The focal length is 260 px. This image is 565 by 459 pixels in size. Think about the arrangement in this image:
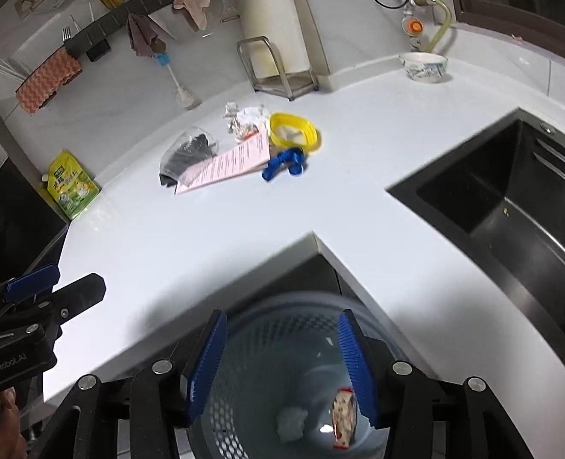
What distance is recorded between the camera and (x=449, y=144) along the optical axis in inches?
11.98

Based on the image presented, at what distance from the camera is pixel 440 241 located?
214 millimetres

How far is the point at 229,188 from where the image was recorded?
37.5cm

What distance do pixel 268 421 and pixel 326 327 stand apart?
0.718 feet

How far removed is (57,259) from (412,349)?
2.401 feet

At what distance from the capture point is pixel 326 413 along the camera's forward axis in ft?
1.279

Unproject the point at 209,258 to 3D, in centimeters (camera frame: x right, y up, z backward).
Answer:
(-8.3, -3.2, -29.1)

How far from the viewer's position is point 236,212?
1.086 feet

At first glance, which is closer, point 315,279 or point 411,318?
point 411,318

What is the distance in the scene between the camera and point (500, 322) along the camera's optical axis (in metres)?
0.146

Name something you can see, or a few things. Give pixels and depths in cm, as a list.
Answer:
- snack wrapper (343, 418): 36.9 cm
- white wad (291, 420): 37.7 cm

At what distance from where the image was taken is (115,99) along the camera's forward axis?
1.762 ft

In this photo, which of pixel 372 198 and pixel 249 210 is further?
pixel 249 210

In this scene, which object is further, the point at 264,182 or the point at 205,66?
the point at 205,66

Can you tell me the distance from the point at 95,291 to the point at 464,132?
477 mm

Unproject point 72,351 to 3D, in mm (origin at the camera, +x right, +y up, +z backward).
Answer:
(-309, -167, -259)

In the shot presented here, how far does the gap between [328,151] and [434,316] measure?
10.46 inches

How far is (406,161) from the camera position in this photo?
30.3cm
